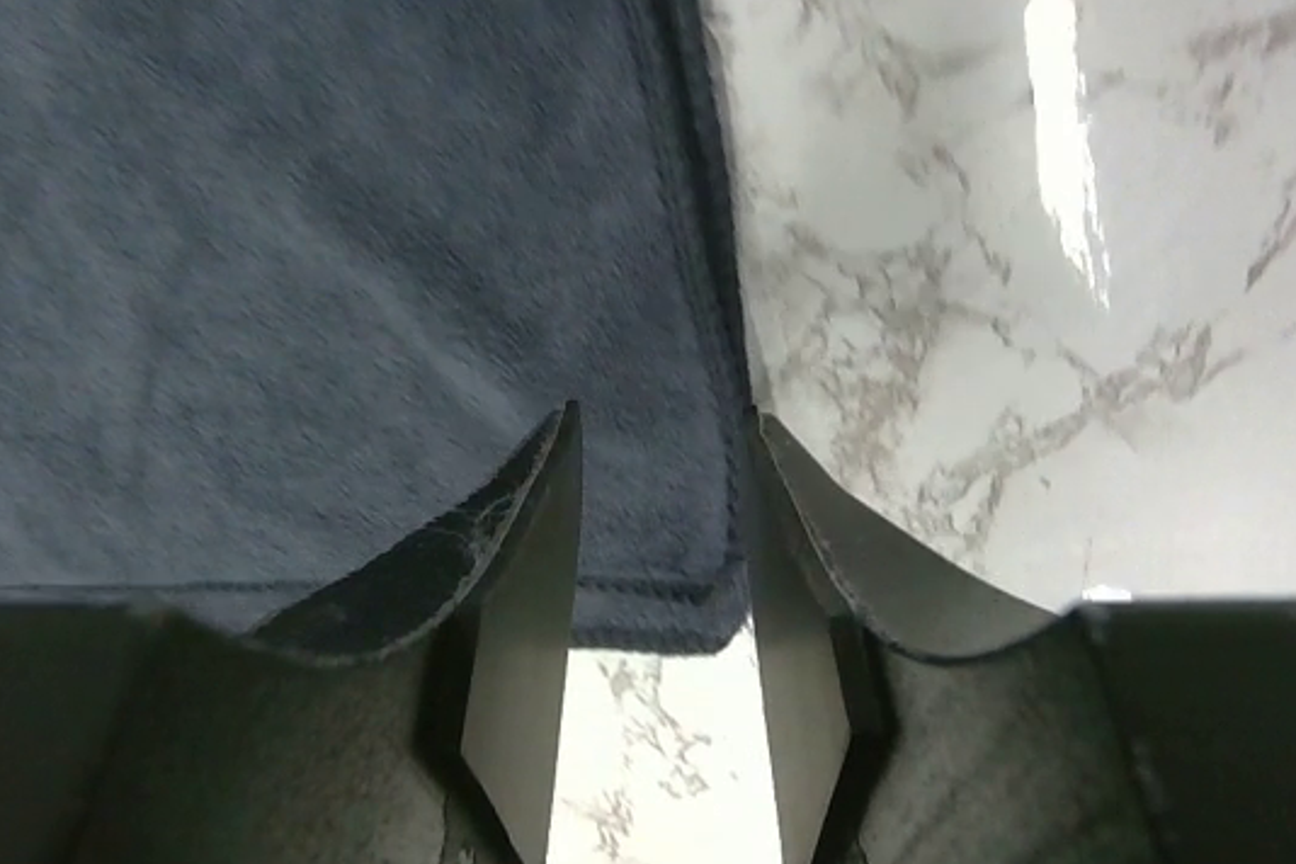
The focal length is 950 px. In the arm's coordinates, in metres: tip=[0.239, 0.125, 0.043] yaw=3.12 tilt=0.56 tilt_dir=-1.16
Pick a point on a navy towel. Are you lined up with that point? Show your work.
Navy towel: at (311, 151)
Where the gripper would land: (703, 352)
Gap right in the image ≈ -0.075 m
Gap up in the image ≈ 0.035 m
Image right, in the arm's axes = (cos(yaw), sin(yaw)) = (cos(3.12), sin(3.12)) = (-1.000, 0.022)
Image up, in the arm's axes = (-sin(yaw), cos(yaw)) = (-0.022, -1.000)
Move = gap right × image right + gap up × image up = -0.075 × (-1.000, 0.022) + 0.035 × (-0.022, -1.000) = (0.074, -0.037) m
Target = tip + move = (0.239, 0.125) + (0.074, -0.037) = (0.313, 0.088) m
Length of the move = √(0.074² + (-0.037)²) = 0.083 m
Lined up (within 0.02 m)? 0.083 ≥ 0.02, so no
